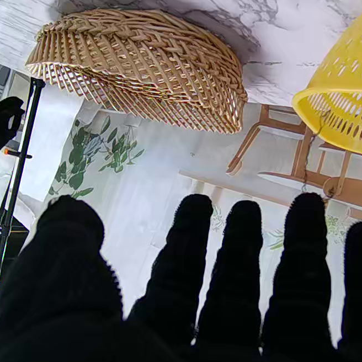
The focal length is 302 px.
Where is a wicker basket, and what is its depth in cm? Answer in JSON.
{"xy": [138, 65], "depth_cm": 26.4}
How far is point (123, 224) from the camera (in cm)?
89.7
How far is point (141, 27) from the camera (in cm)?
26.8
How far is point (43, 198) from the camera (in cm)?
118.0
